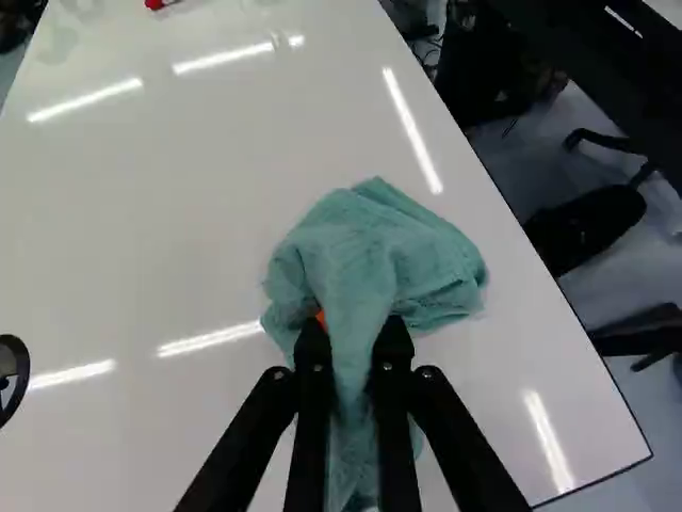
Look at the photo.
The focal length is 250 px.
Q: Out of the point at [345, 376] and the bunched towel at pixel [375, 254], which one is the farther away?
A: bunched towel at pixel [375, 254]
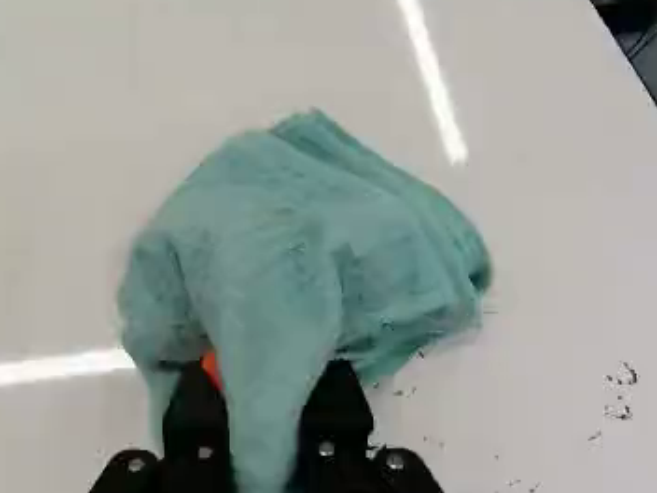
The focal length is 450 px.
Q: Out of the point at [99, 378] and the green towel at pixel [293, 256], which one is the farther away?
A: point at [99, 378]
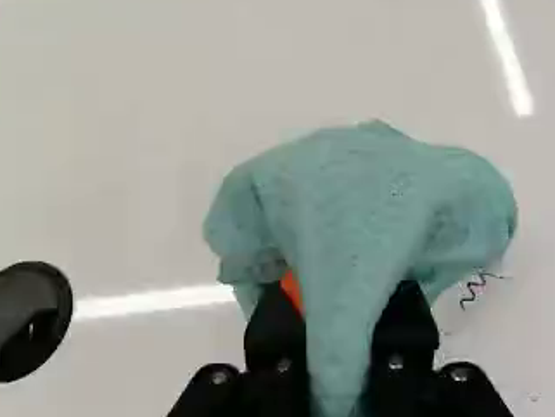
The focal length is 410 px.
Q: Out of the point at [94, 189] and the point at [7, 52], which one is the farther away?
A: point at [7, 52]
